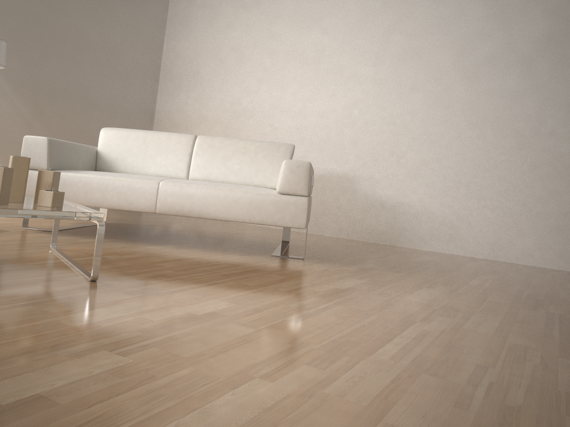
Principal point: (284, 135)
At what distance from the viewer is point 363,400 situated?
0.99 meters

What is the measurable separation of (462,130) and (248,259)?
2359mm

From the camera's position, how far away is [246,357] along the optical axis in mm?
1163

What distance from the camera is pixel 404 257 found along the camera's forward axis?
3476 millimetres

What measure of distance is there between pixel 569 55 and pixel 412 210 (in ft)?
5.74

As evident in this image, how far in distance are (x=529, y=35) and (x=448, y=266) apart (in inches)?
80.7

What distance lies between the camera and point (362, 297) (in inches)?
77.7

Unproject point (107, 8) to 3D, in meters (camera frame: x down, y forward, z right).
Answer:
(-1.37, 5.26, -1.91)

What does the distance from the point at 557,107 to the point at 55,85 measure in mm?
4470

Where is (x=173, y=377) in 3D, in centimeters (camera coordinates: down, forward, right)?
(50, 101, -23)

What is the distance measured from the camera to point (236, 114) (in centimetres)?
532

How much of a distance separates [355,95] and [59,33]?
9.68 ft

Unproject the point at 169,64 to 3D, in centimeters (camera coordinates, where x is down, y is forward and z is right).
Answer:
(-86, 591, -140)

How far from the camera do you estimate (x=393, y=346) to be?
53.7 inches

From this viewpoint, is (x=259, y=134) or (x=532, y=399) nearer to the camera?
(x=532, y=399)

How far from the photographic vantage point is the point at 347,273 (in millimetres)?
2530

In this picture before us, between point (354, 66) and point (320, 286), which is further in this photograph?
point (354, 66)

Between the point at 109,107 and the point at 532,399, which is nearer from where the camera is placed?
the point at 532,399

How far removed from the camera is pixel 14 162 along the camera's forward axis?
1920mm

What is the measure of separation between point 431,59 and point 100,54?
11.1ft

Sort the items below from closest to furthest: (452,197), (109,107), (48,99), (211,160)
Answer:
(211,160) < (452,197) < (48,99) < (109,107)

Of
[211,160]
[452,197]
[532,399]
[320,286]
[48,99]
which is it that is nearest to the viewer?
[532,399]

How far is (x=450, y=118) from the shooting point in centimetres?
420
